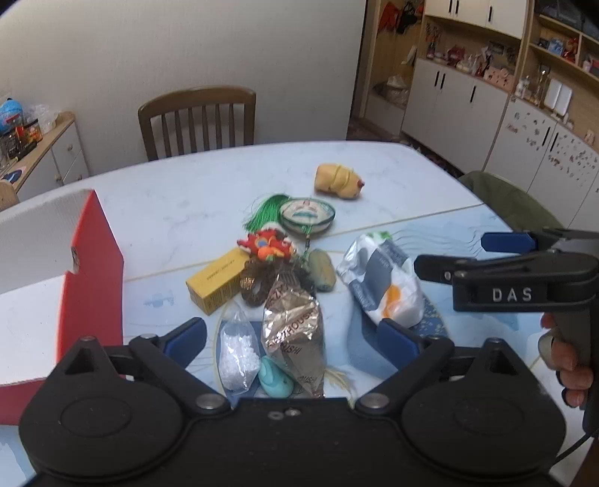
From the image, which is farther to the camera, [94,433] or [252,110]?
[252,110]

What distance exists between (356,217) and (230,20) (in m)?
0.945

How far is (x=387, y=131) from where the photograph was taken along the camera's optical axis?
2250 millimetres

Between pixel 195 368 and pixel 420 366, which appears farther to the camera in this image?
pixel 195 368

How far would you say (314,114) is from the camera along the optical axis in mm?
1134

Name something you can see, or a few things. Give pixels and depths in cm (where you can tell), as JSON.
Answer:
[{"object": "table", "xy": [179, 195], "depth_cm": 38.2}, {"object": "shiny brown wrapper", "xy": [295, 330]}, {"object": "open box", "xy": [89, 262], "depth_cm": 19.6}, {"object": "yellow carton", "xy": [213, 281], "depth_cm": 24.5}, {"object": "small clear bag", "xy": [237, 348]}]

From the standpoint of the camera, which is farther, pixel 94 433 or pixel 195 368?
pixel 195 368

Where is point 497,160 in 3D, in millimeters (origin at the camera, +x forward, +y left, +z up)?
(1394, -1330, 603)

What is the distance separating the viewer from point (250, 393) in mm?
196

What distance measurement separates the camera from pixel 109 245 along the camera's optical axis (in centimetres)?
25.3

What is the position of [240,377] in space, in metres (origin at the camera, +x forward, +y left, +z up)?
(0.185, 0.040, -0.091)

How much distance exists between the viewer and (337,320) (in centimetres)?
26.4

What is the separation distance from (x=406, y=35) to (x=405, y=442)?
268.8 centimetres

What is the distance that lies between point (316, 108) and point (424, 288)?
108.5 cm

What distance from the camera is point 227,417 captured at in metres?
0.054

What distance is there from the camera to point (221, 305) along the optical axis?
25.8cm

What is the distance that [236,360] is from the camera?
19.0 cm

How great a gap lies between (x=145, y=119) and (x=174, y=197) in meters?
0.650
